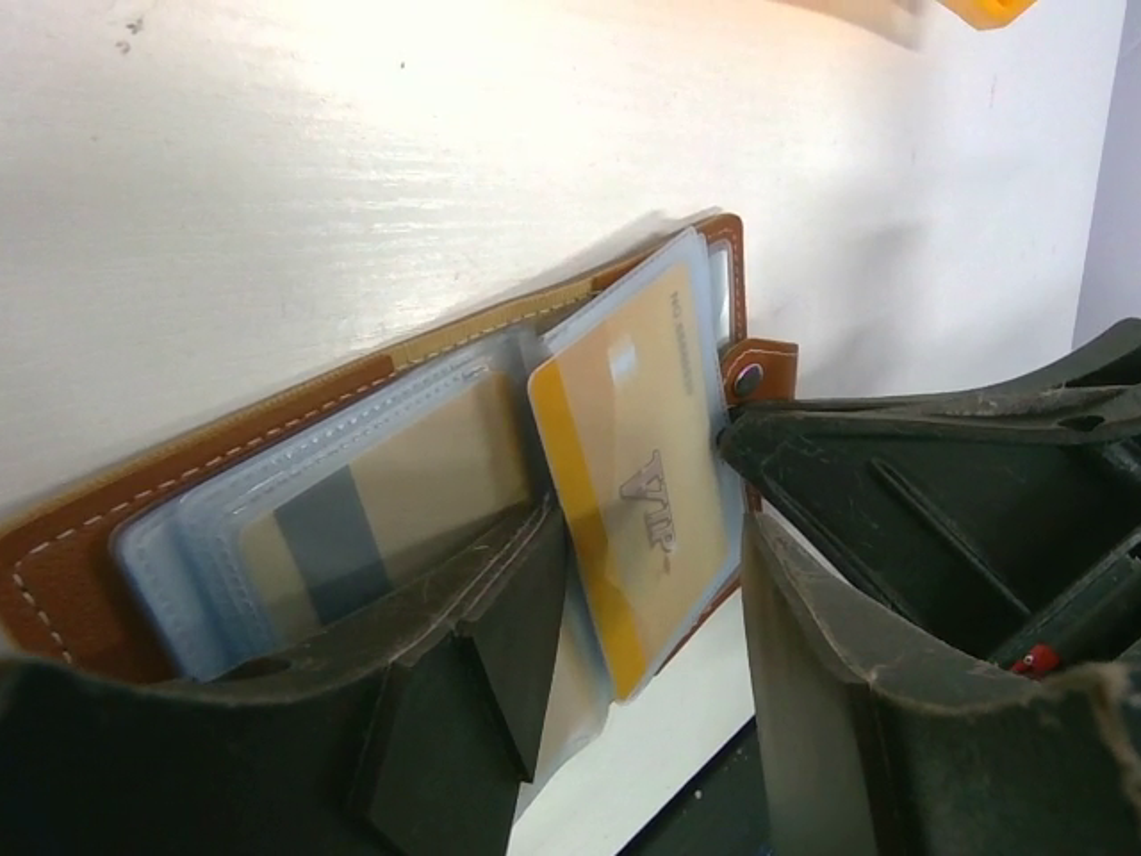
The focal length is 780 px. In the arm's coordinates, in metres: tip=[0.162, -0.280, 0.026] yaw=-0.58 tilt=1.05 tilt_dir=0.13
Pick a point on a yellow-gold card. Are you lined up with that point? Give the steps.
Yellow-gold card: at (624, 391)
Going straight down, the gripper lands at: (594, 507)
Error right in the picture ~ 0.009 m
Error up in the picture ~ 0.023 m
Picture right, in the arm's axes = (cos(yaw), sin(yaw)) = (cos(-0.58), sin(-0.58)) = (0.836, -0.548)
Picture up, in the arm's axes = (-sin(yaw), cos(yaw)) = (0.548, 0.836)
Move = error right * picture right + error up * picture up = 0.009 * (0.836, -0.548) + 0.023 * (0.548, 0.836) = (0.020, 0.014) m
New position = tip + move = (0.162, -0.280) + (0.020, 0.014) = (0.182, -0.266) m
Length of the move = sqrt(0.020**2 + 0.014**2) = 0.024 m
Lined up (within 0.02 m)? 0.024 >= 0.02, so no
